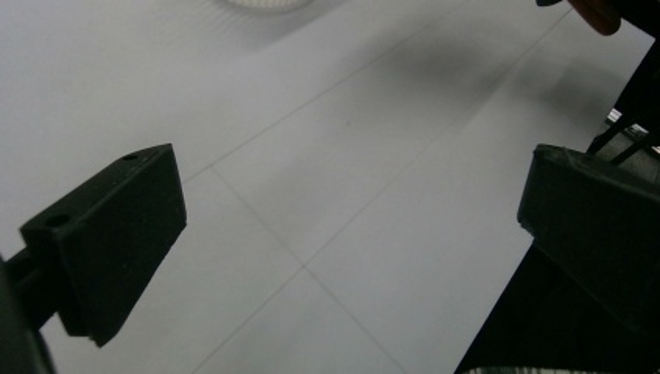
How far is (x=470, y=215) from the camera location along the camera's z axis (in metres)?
0.259

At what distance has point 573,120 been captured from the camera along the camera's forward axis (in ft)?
1.122

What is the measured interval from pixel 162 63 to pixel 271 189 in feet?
0.448

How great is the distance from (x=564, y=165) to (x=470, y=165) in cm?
21.9

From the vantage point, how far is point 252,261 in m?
0.207

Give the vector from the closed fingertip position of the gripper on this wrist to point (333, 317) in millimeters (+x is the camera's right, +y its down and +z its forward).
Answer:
(-2, 83, 95)

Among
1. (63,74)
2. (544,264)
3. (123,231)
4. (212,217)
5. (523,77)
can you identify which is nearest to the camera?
(123,231)

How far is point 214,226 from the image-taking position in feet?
0.695

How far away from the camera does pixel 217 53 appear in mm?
278

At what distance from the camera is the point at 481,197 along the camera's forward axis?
0.884 ft

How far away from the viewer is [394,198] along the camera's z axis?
251mm

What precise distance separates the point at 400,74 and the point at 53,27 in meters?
0.283

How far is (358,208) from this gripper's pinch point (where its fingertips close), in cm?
13.5

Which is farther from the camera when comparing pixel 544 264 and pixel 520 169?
pixel 520 169

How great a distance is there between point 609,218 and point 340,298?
0.164 metres

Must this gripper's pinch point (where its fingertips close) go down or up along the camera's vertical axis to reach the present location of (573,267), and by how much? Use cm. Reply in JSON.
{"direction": "down", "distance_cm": 2.2}

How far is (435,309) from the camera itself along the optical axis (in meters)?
0.219

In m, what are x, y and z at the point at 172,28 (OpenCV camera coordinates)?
(-0.132, -0.132, 0.280)

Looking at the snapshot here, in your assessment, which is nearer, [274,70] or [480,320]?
[480,320]

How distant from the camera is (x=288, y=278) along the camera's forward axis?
0.680 feet

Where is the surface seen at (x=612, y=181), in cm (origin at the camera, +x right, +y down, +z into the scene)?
(5.4, -0.1, 6.5)

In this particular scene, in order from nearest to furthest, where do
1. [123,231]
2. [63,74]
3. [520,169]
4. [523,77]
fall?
[123,231] < [63,74] < [520,169] < [523,77]

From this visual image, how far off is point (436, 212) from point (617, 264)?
0.190m

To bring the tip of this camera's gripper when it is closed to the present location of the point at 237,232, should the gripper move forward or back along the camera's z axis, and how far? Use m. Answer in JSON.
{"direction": "forward", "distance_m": 0.106}

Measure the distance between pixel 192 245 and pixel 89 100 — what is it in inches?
5.13

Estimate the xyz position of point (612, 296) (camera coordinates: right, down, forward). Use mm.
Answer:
(56, 22, 66)
